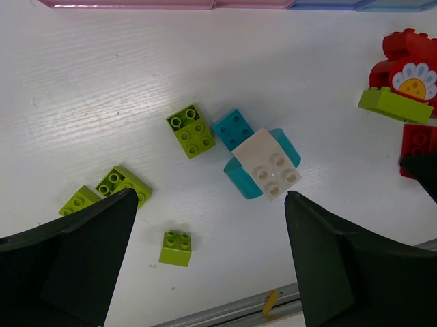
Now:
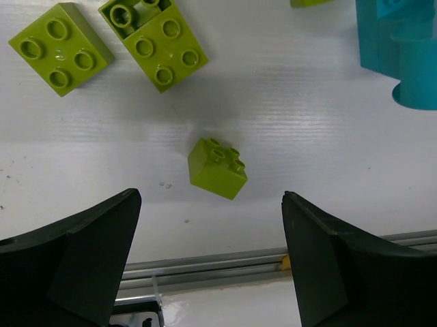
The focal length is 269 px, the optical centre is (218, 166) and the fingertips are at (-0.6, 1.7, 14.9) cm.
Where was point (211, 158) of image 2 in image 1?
[166, 244]
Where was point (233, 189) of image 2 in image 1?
[186, 260]
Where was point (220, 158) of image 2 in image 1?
[172, 244]
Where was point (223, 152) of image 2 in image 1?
[175, 239]
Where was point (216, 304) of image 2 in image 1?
out of view
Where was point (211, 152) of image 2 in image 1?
[166, 241]
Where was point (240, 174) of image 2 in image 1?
[186, 250]
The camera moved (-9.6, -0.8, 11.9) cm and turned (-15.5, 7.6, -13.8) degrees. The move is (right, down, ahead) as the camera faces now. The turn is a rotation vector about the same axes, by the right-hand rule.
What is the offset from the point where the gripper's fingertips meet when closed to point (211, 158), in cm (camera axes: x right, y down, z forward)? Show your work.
Match in image 1: (166, 244)
Lens distortion: small
Corrected for the turn = (166, 244) rotated by (15.5, -7.6, 13.8) degrees = (122, 152)
Disparity in x = 122 − 211 = -89 px
Pixels from centre = 122 − 218 = -96 px
Depth = (focal length × move right − pixels from centre × move ahead) ÷ disparity = (269 × (-9.6) − (-96) × 11.9) ÷ (-89) = (-2582.4 − (-1142.4)) ÷ (-89) = -1440 ÷ (-89) = 16.2 cm
Right of the camera = (x − centre x) × depth ÷ focal length = (211 − 218) × 16.2 ÷ 269 = -0.4 cm
Down from the camera = (y − centre y) × depth ÷ focal length = (158 − 166) × 16.2 ÷ 269 = -0.5 cm
From the fingertips = (right, down, depth) − fingertips = (-0.4, -0.5, 16.2) − (-0.6, 1.7, 14.9) = (0.2, -2.2, 1.3) cm
Between the fingers? no
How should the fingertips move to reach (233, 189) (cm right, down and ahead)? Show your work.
Match in image 1: (186, 260)
Lens distortion: small
Corrected for the turn = (186, 260) rotated by (15.5, -7.6, 13.8) degrees = (139, 172)
Disparity in x = 139 − 233 = -94 px
Pixels from centre = 139 − 218 = -79 px
Depth = (focal length × move right − pixels from centre × move ahead) ÷ disparity = (269 × (-9.6) − (-79) × 11.9) ÷ (-94) = (-2582.4 − (-940.1)) ÷ (-94) = -1642.3 ÷ (-94) = 17.5 cm
Right of the camera = (x − centre x) × depth ÷ focal length = (233 − 218) × 17.5 ÷ 269 = 1.0 cm
Down from the camera = (y − centre y) × depth ÷ focal length = (189 − 166) × 17.5 ÷ 269 = 1.5 cm
From the fingertips = (right, down, depth) − fingertips = (1.0, 1.5, 17.5) − (-0.6, 1.7, 14.9) = (1.6, -0.2, 2.6) cm
Between the fingers? no
